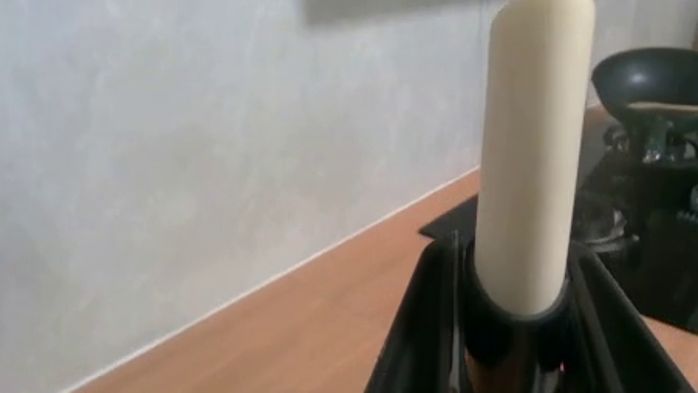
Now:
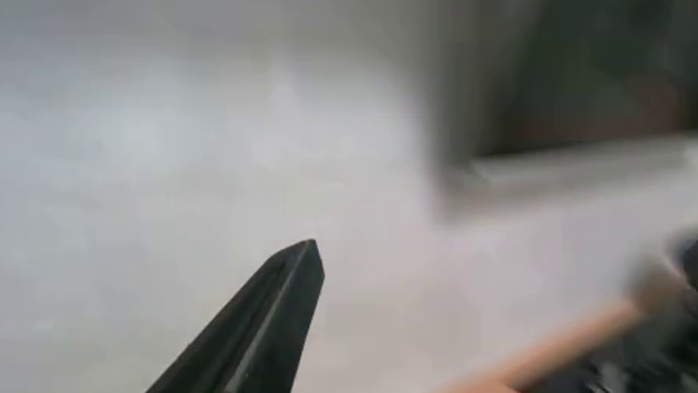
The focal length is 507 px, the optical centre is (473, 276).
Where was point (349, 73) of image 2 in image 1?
out of view
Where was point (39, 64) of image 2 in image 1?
out of view
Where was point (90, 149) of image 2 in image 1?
out of view
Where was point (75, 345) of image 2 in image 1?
out of view
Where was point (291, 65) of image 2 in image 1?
out of view
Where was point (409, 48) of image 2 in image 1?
out of view
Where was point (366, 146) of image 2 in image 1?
out of view
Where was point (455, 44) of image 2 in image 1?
out of view
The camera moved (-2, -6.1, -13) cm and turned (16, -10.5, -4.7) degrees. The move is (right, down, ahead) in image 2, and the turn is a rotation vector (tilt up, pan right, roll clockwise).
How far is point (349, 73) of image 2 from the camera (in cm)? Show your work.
Match in image 1: out of view, so can't triangulate
Estimated depth ≈ 62.8 cm
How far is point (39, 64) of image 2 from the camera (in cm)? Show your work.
Match in image 1: out of view, so can't triangulate
Estimated depth ≈ 43.2 cm
